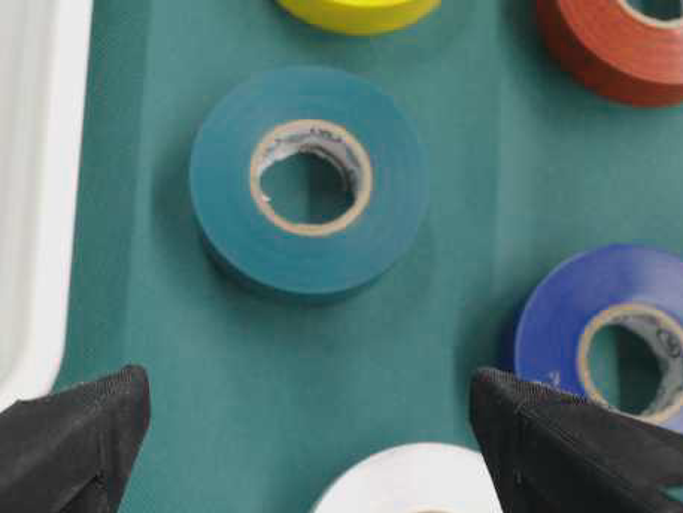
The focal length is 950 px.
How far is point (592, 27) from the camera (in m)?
0.299
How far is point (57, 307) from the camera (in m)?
0.245
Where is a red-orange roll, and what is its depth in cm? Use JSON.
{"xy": [641, 60], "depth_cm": 29.9}
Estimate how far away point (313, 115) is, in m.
0.288
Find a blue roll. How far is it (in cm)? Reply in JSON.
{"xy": [325, 112], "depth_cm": 28.8}
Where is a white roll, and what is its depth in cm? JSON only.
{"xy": [433, 485], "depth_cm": 27.2}
